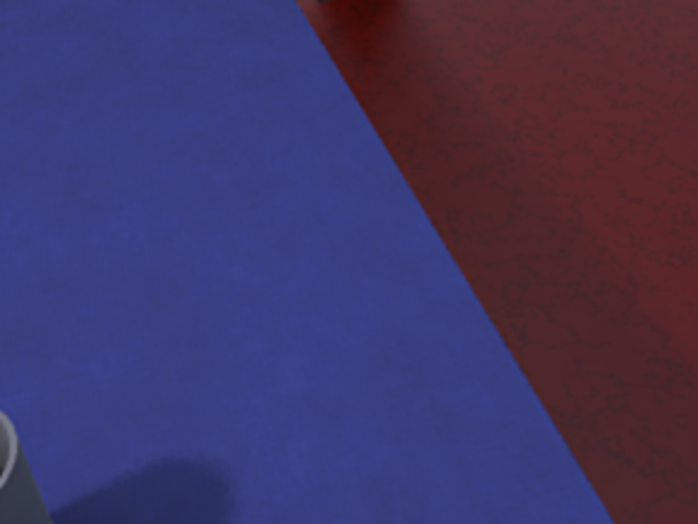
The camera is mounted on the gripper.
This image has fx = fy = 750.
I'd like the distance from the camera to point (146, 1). Around 90.6 cm.
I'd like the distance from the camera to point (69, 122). Around 72.5 cm.
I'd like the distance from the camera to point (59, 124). Around 72.2 cm.
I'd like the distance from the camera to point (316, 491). Around 43.6 cm.
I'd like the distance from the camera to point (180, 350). Around 51.8 cm.
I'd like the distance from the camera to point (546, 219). Around 197.8 cm.
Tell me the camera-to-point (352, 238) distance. Around 59.7 cm.
